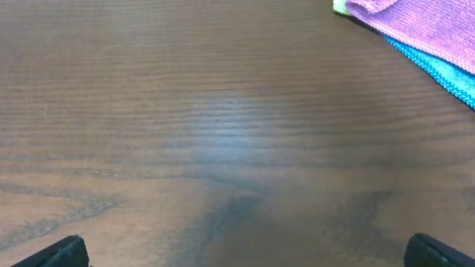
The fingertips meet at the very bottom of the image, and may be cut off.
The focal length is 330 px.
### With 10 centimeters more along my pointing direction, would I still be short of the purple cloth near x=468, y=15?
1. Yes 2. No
1

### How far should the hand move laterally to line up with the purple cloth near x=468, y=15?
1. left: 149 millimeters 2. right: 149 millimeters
2

